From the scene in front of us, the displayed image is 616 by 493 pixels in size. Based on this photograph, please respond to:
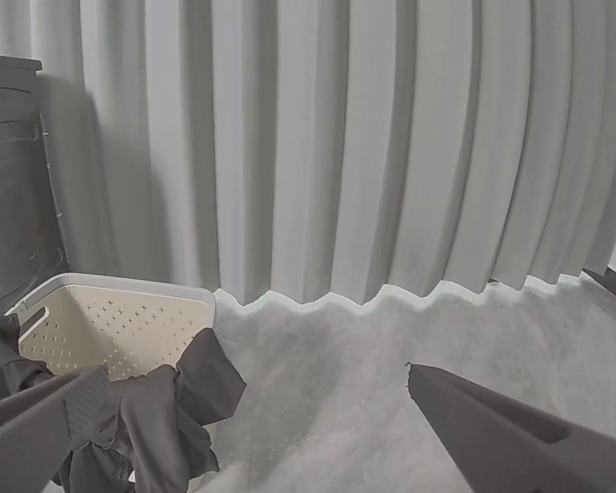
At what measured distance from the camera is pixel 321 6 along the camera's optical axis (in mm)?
711

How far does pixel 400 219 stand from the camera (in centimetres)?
110.0

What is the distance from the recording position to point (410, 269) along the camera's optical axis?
45.35 inches

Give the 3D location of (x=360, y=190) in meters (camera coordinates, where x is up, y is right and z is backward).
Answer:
(0.171, 0.164, -0.983)

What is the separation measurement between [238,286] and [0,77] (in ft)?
3.004

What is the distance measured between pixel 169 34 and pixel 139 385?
84.5 cm

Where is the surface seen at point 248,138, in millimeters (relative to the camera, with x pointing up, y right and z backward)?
(300, -160, -841)

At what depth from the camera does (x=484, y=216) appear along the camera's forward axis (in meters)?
1.078

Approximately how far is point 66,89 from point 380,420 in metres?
1.270

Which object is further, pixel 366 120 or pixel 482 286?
pixel 482 286

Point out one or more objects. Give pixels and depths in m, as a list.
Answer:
- garment (154,424): 0.343 m

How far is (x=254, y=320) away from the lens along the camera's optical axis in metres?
1.054

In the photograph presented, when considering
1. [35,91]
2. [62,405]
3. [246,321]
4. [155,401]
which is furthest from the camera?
[246,321]

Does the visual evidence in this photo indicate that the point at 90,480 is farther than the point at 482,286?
No

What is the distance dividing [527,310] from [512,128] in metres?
0.686

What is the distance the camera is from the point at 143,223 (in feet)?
3.137

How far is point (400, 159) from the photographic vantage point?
0.965 meters

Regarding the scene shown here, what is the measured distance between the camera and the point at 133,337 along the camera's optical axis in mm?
628
